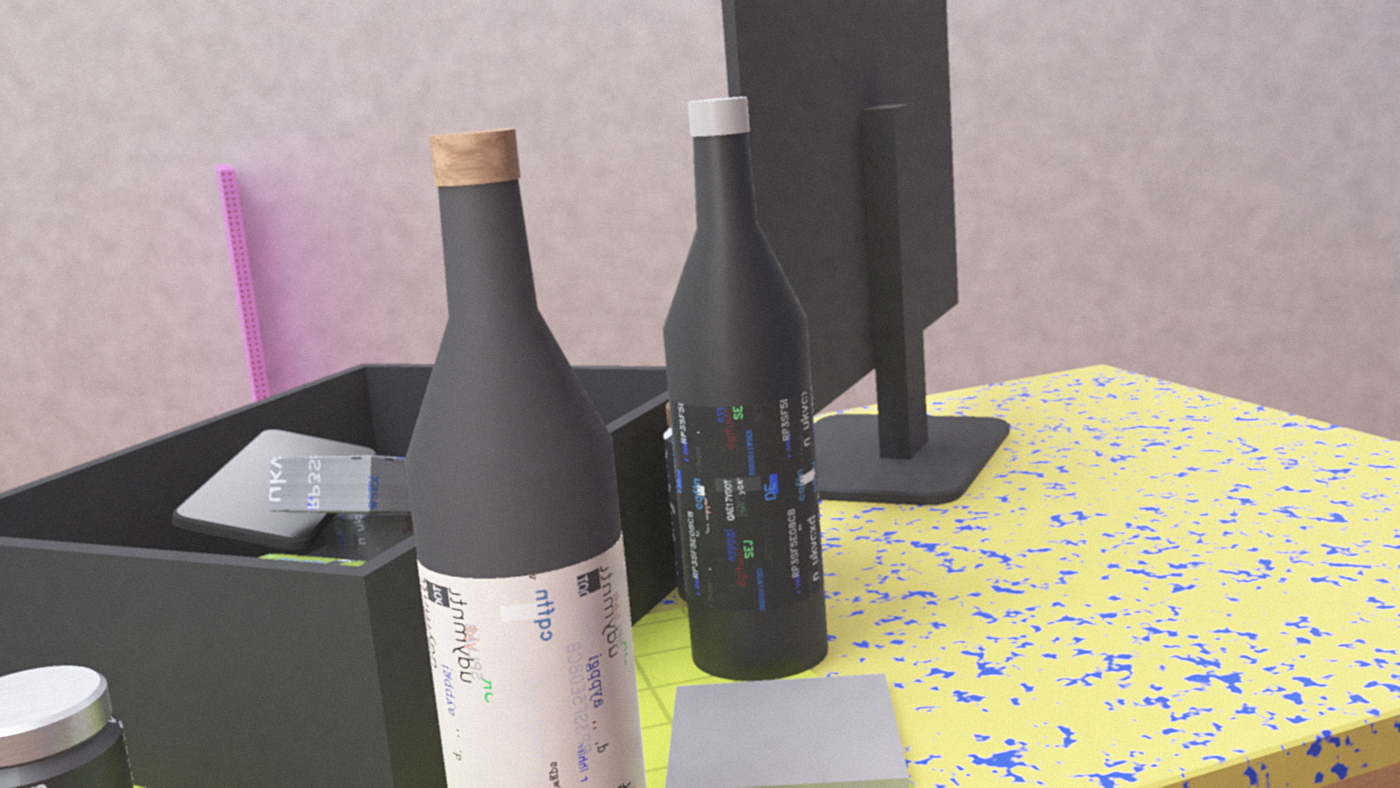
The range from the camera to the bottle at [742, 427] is 69.9 cm.
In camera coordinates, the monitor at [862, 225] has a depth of 104.1 cm.
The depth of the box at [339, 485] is 73.7 cm.
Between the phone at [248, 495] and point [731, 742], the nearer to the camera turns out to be point [731, 742].
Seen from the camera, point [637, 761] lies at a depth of 52.4 cm.
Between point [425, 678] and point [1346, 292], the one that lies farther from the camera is point [1346, 292].
